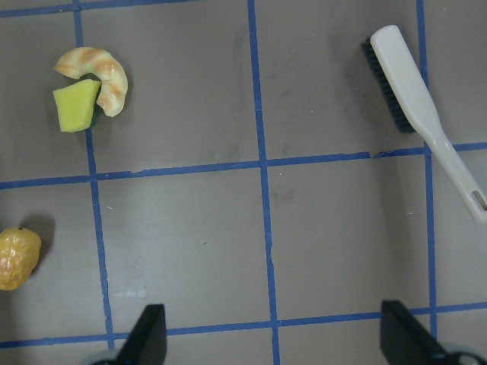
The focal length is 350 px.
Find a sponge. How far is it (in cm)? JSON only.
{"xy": [77, 106], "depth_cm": 47.4}
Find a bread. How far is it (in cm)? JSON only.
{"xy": [103, 72], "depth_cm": 47.3}
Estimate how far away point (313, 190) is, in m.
0.510
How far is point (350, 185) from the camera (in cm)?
51.1
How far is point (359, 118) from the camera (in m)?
0.504
